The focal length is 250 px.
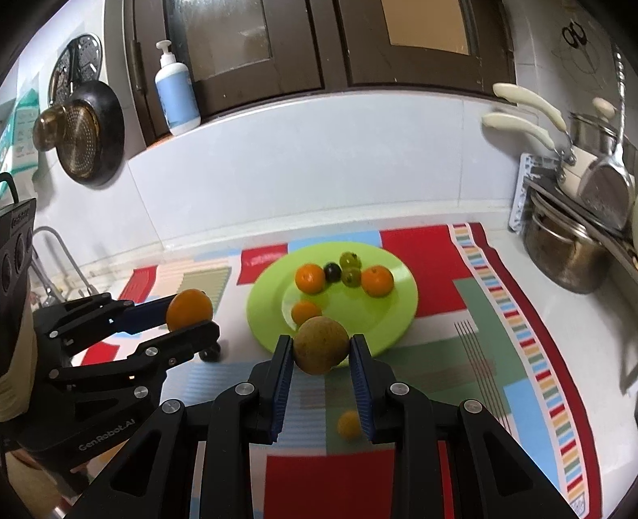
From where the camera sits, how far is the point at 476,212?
0.386 m

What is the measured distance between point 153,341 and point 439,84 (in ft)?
1.689

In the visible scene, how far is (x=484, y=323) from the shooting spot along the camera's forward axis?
249 millimetres

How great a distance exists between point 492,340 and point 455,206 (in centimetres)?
25.7

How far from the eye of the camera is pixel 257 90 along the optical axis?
1.134 ft

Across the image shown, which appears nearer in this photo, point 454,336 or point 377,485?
point 377,485

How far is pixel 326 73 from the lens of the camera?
0.330 metres

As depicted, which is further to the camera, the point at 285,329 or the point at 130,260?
the point at 130,260

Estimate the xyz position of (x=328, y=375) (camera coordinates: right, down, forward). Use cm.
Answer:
(1.0, 12.0, 23.8)

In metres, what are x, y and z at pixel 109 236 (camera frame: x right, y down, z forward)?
(-0.489, -0.063, 0.427)

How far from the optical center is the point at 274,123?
32.5 centimetres

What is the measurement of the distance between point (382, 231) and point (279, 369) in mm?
358

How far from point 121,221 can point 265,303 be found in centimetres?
39.3

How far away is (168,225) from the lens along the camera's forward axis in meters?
0.421

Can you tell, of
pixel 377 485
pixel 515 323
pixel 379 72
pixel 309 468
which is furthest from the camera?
pixel 379 72

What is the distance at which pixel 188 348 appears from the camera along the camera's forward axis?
11.8 centimetres

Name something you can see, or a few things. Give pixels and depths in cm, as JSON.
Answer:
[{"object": "small yellow fruit", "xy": [349, 424], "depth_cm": 17.4}, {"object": "dark grape", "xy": [332, 272], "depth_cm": 33.7}, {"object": "patterned mat", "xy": [499, 361], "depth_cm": 20.5}, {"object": "brownish round fruit", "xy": [321, 348], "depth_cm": 10.2}, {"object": "green plate", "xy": [398, 317], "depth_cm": 26.6}]

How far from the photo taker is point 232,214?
414 mm
